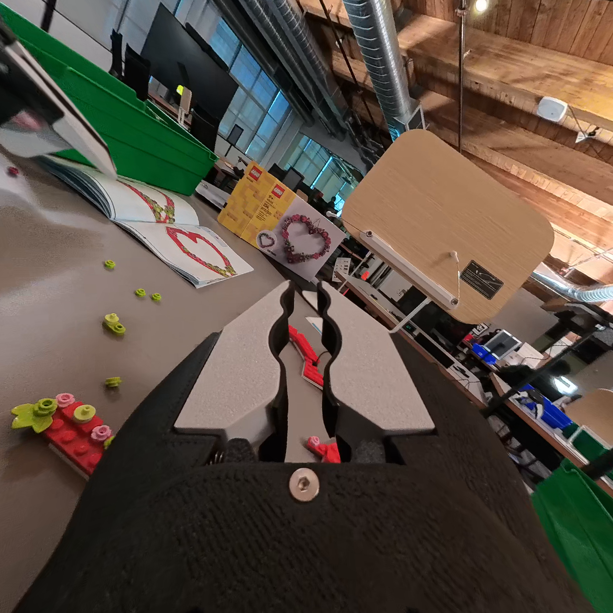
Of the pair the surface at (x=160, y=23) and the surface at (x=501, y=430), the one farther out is the surface at (x=160, y=23).
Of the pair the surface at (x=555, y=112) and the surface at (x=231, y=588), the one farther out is the surface at (x=555, y=112).
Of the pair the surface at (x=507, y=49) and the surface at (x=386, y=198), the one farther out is the surface at (x=507, y=49).
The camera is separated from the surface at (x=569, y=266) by 4.97 metres.
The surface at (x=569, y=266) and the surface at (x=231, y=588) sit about 7.13 metres from each other.
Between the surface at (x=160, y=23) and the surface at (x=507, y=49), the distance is 5.02 metres.
